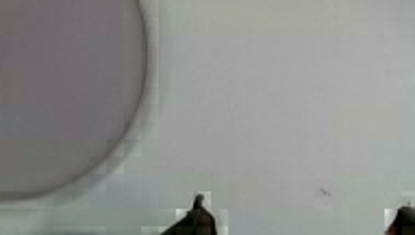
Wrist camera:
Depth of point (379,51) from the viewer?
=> The scene depth at point (379,51) is 0.550 m.
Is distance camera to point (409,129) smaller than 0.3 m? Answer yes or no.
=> No
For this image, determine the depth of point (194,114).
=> The range from the camera to point (194,114) is 0.542 m.
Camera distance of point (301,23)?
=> The scene depth at point (301,23) is 0.549 m.
